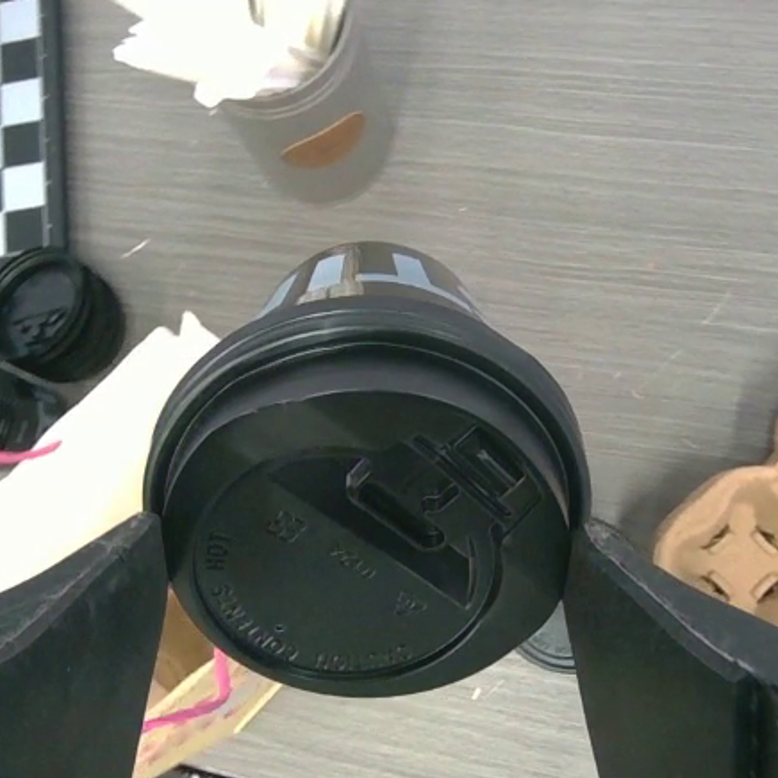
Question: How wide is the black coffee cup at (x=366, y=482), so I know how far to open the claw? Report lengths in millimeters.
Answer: 83mm or so.

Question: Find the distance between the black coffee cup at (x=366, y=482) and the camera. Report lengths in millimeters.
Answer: It's 134mm away.

